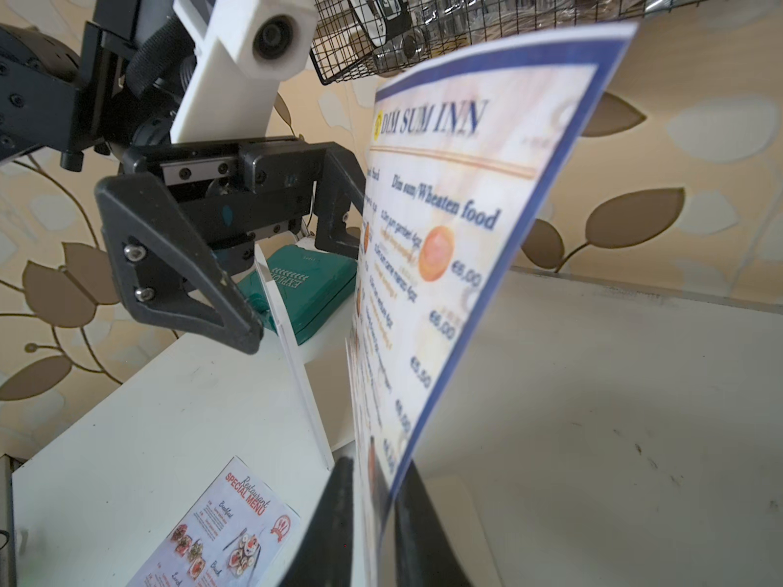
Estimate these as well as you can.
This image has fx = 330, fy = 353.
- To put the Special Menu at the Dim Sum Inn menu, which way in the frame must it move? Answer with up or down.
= up
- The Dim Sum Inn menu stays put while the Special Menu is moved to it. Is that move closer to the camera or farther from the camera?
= closer
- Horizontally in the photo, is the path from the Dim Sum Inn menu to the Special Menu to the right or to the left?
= left
